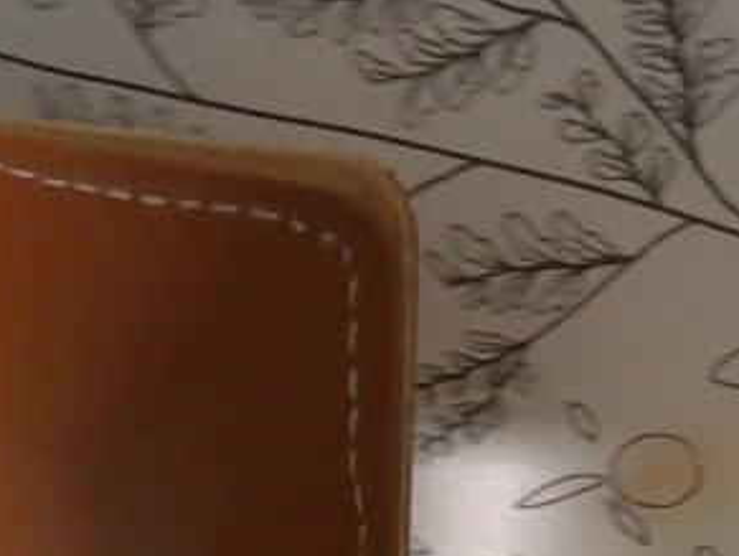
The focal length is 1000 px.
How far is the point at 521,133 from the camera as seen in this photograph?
0.092m

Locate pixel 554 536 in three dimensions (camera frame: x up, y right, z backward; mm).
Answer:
(-28, 20, -104)

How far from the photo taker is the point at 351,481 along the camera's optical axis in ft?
0.290

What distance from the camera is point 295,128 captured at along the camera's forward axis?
0.094 m

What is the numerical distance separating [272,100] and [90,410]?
0.111ft

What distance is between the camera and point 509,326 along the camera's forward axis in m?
0.098

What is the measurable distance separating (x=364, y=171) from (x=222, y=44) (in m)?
0.020

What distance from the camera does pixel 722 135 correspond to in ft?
0.295

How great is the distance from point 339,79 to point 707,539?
0.197ft

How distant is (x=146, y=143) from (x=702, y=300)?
0.053 metres

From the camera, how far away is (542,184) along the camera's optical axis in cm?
9.3

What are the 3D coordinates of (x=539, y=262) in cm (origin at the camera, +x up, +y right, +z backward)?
(0.1, 1.6, -9.5)

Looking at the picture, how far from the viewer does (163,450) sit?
0.301ft

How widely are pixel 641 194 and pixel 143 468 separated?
0.053 meters

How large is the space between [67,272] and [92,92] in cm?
1.8

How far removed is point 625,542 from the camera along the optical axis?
104mm

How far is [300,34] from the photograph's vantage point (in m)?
0.092

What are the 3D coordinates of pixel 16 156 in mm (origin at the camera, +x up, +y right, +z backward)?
(11, -31, -87)
